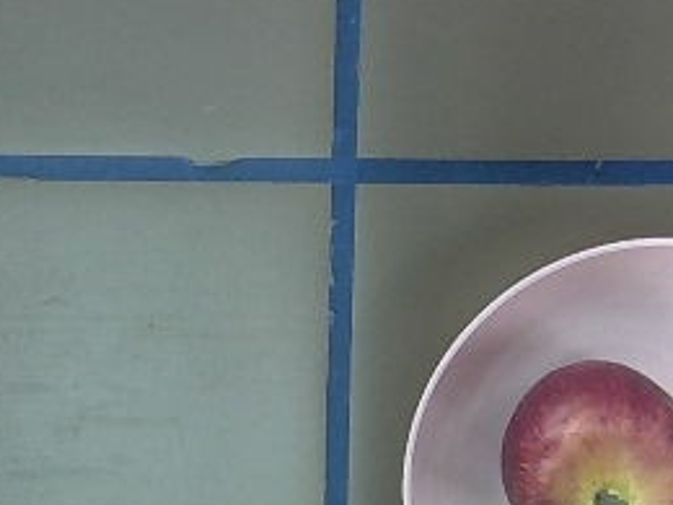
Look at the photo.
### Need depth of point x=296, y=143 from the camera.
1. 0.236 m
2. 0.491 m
2

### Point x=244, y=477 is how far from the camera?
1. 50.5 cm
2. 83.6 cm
1

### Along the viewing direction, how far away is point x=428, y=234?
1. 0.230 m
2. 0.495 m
2

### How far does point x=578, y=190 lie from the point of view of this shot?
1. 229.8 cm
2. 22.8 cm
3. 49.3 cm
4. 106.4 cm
3

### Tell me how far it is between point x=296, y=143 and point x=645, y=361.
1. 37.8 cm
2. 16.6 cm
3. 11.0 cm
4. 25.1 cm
2

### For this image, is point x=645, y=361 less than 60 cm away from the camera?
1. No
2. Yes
2

